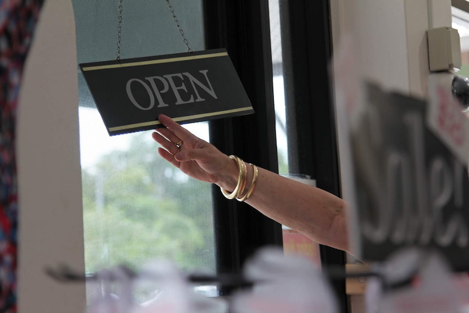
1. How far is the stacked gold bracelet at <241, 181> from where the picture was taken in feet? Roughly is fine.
6
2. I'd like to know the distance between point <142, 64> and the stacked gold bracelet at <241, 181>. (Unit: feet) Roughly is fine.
1
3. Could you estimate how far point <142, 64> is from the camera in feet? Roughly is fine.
5
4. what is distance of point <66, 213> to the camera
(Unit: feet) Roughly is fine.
5
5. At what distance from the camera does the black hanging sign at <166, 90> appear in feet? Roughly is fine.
6
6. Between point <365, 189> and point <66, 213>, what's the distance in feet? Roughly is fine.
2
